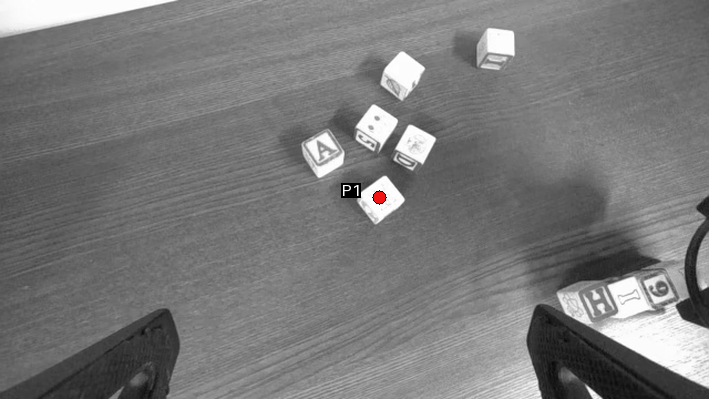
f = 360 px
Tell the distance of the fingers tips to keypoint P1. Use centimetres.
From the fingertips, the distance to keypoint P1 comes to 24.0 cm.
